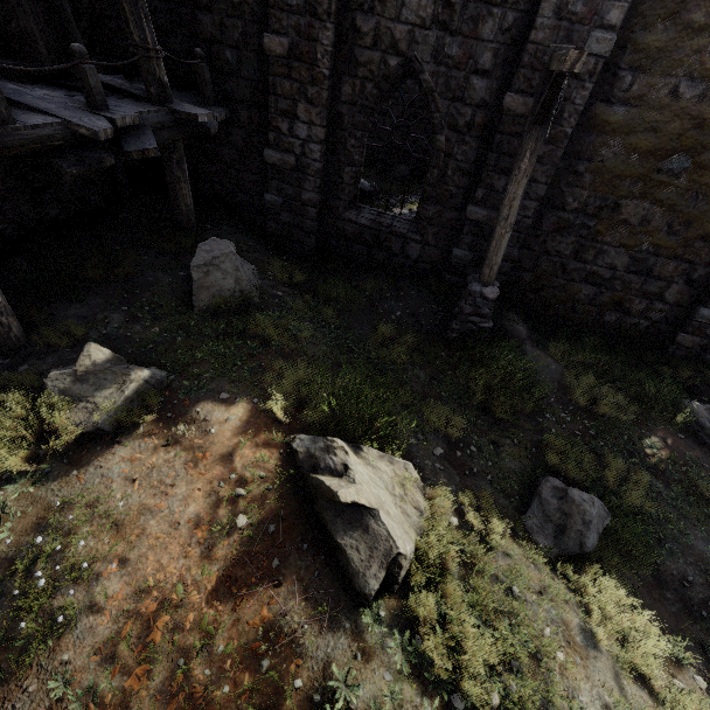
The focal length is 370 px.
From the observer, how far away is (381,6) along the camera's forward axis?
672 cm

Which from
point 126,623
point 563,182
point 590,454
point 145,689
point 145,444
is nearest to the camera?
point 145,689

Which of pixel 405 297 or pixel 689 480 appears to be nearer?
pixel 689 480

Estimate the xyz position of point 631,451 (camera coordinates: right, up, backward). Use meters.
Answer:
(4.83, -1.69, -6.61)

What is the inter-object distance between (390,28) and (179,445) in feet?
26.1

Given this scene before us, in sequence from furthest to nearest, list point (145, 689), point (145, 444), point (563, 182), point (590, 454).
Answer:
point (563, 182)
point (590, 454)
point (145, 444)
point (145, 689)

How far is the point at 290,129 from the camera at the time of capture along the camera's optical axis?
26.3 ft

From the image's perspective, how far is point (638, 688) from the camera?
3.59m

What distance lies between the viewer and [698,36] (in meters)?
6.02

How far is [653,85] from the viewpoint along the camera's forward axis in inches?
255

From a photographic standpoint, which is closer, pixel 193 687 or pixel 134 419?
pixel 193 687

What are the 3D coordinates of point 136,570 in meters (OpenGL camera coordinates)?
(-2.03, -2.00, -3.44)

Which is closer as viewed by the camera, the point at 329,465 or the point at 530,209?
the point at 329,465

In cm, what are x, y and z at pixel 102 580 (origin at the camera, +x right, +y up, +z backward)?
(-226, -202, -330)

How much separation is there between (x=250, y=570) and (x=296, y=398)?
2.19 metres

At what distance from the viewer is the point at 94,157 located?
18.1 feet

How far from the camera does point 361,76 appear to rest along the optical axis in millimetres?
7391

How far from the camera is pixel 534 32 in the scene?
20.4 ft

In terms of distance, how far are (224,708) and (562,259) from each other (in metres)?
9.35

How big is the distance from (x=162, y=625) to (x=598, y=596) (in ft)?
14.5

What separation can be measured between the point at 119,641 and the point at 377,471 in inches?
108

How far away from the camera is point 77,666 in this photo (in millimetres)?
2951

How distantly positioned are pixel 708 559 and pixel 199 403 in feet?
24.0
